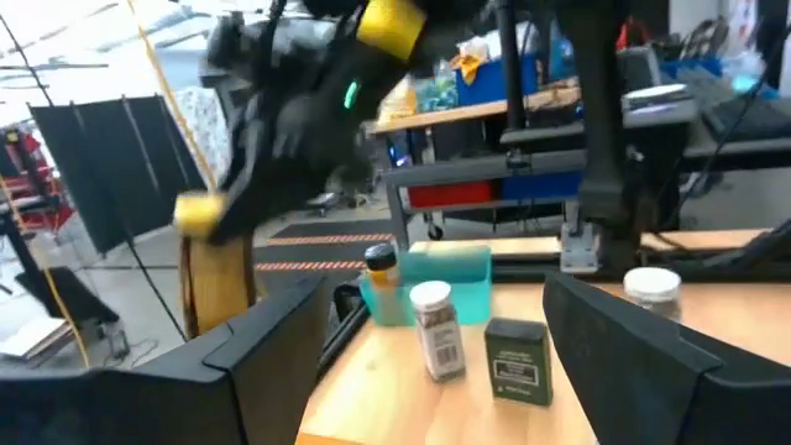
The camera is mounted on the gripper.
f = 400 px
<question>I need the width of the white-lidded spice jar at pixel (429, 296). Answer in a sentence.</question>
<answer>A gripper closing on the white-lidded spice jar at pixel (429, 296) needs an opening of about 4.5 centimeters.</answer>
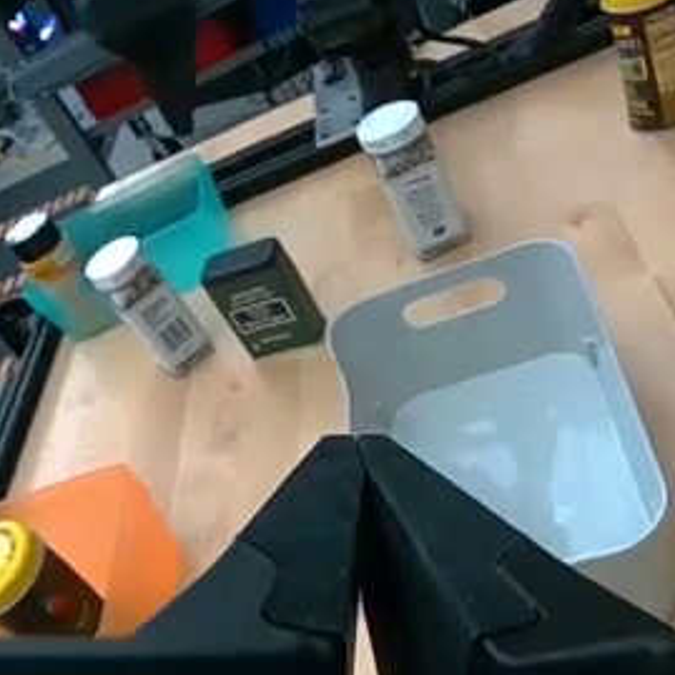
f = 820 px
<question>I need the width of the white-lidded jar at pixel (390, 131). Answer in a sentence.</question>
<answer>A gripper closing on the white-lidded jar at pixel (390, 131) needs an opening of about 4.0 centimeters.</answer>
